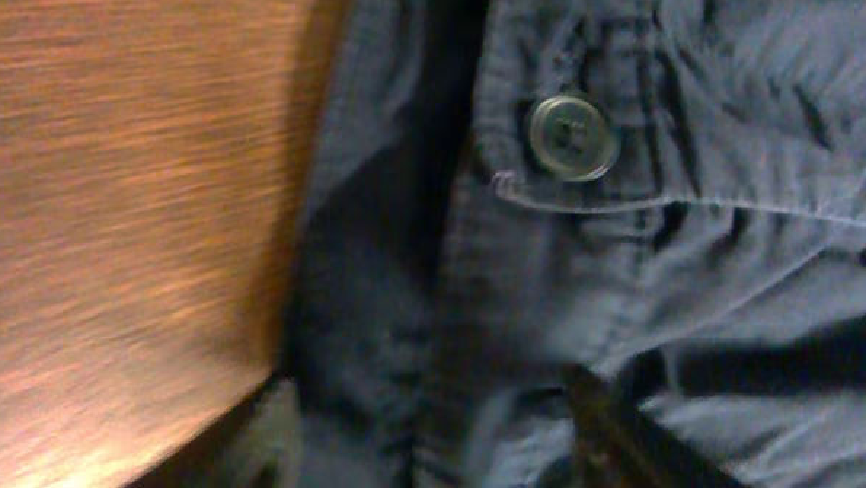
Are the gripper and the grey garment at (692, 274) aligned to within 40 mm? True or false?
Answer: false
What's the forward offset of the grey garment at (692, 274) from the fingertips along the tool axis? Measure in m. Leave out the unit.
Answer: 0.046
